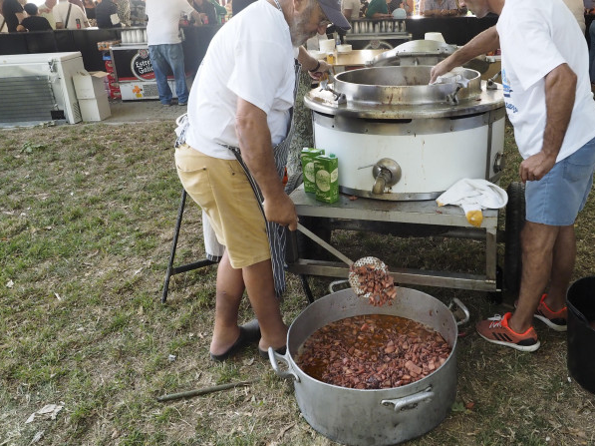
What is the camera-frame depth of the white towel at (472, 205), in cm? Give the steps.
Opposite edges: (436, 201), (507, 197)
Real size across the view ≈ 36.6 cm
Apparent size = sqrt((507 - 436)^2 + (201 - 197)^2) = 71 px
Focal length ≈ 540 px
Depth = focal length * real size / apparent size = 540 * 36.6 / 71 = 278.4 cm
